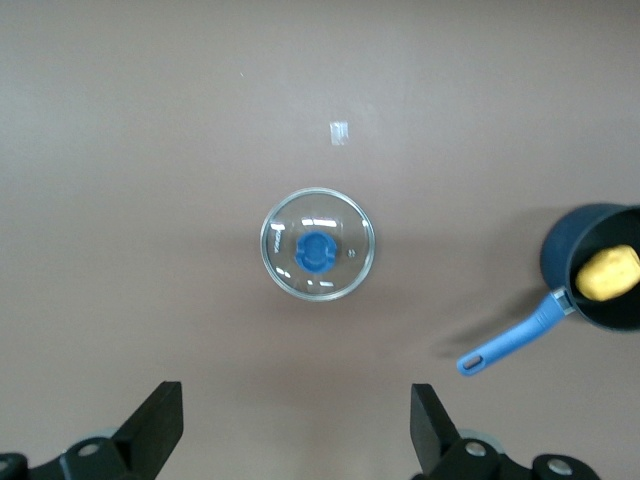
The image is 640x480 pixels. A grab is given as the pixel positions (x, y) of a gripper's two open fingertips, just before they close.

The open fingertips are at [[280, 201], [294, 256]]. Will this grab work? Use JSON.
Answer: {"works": false, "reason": "finger_hits_object"}

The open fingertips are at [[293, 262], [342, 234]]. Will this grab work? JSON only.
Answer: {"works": true}

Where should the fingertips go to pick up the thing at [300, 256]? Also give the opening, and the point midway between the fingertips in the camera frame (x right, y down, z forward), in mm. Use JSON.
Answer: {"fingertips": [[291, 240], [341, 256]], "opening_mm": 76, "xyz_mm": [-9, 6, 562]}

